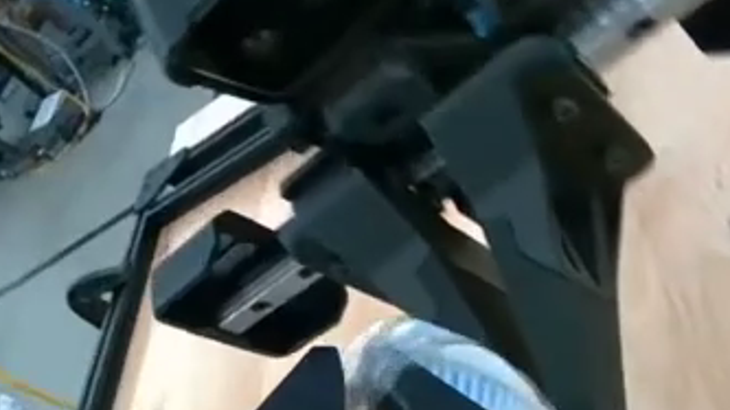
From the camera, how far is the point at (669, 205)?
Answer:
34.1cm
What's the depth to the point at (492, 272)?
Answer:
17.3cm
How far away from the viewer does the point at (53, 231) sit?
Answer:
359.3cm
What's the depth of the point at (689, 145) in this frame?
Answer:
35.6cm
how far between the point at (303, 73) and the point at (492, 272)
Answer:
6.5cm
